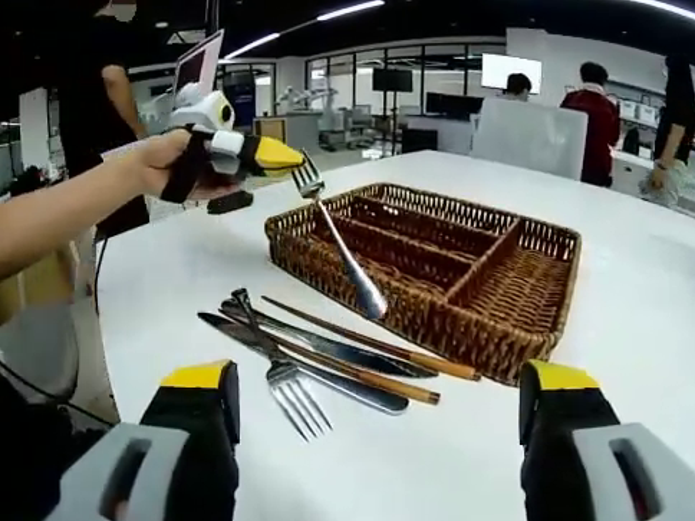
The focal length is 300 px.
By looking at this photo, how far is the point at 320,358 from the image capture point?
9.52 inches

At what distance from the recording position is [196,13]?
309.2 centimetres

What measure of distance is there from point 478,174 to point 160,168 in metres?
0.808

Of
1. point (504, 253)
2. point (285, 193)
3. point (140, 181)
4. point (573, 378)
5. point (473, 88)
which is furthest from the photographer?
point (473, 88)

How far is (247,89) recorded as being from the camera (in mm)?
5057

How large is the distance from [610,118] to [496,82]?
1318 millimetres

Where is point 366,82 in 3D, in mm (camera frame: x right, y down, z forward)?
(321, -3359, 5049)

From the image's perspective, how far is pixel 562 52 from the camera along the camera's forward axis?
2.935m

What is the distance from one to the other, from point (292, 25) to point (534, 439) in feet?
19.435

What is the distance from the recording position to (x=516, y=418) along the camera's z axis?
171 millimetres

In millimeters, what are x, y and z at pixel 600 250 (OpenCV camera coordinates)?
(414, -8, 373)

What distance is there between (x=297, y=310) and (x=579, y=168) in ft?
3.482

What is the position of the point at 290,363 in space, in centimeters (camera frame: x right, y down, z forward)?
(-4.7, 8.5, 23.8)

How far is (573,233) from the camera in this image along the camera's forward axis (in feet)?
1.033

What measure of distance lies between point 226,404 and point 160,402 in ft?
0.075

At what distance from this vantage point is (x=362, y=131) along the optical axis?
4.801 metres

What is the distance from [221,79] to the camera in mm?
4758

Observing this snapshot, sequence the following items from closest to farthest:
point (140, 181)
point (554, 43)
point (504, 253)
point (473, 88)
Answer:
1. point (140, 181)
2. point (504, 253)
3. point (554, 43)
4. point (473, 88)

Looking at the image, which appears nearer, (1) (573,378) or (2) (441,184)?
(1) (573,378)

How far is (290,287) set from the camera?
34.0cm

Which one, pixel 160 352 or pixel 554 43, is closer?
pixel 160 352

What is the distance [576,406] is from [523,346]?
5.23 inches

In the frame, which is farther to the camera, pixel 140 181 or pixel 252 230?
pixel 252 230
